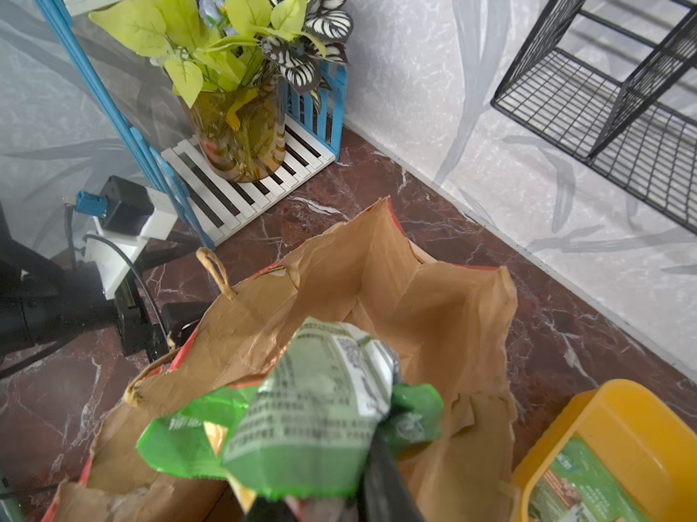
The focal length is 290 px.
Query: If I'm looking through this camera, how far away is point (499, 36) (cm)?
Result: 40.1 centimeters
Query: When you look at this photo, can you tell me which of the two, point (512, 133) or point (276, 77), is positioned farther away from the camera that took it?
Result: point (512, 133)
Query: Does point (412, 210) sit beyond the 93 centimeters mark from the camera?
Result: no
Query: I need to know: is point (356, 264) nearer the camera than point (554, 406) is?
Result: yes
